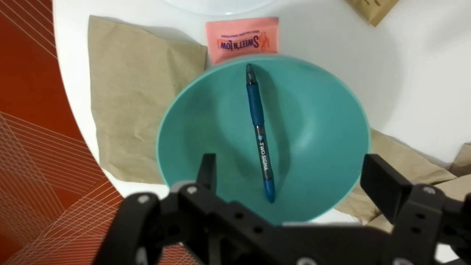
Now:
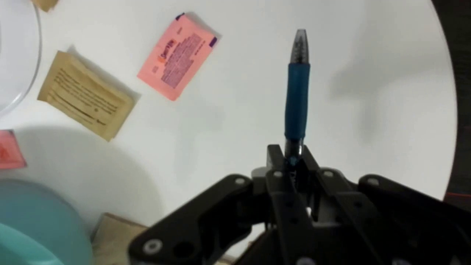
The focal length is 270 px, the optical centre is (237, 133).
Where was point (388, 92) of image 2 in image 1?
out of view
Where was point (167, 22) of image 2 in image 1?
out of view
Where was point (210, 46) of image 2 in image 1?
out of view
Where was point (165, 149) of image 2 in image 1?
[428, 40]
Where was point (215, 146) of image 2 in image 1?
out of view
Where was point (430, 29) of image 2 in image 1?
out of view
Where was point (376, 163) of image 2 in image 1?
out of view
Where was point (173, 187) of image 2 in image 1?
[416, 86]
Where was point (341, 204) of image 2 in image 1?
on the gripper
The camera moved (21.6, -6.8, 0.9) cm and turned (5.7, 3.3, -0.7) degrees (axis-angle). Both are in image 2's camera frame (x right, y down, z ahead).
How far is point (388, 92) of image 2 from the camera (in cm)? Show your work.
In image 1: out of view, so can't triangulate
Depth by eye ≈ 22.3 cm
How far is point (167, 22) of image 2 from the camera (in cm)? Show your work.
In image 1: out of view, so can't triangulate
Depth by eye ≈ 19.6 cm
